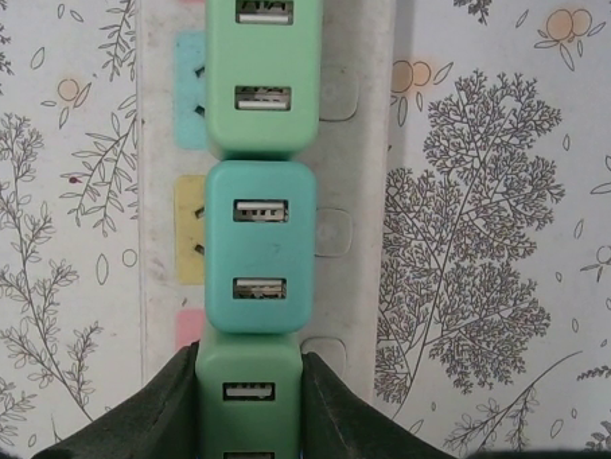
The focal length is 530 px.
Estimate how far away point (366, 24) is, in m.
0.157
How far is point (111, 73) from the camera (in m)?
0.185
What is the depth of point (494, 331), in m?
0.209
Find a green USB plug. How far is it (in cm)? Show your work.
Pixel: (264, 16)
Opposite edges: (206, 65), (319, 65)
Span in the image = 319 - 206 = 113 px
Real span ≈ 2.5 cm
Depth = focal length × real span / span in the image = 530 × 2.5 / 113 = 11.7 cm
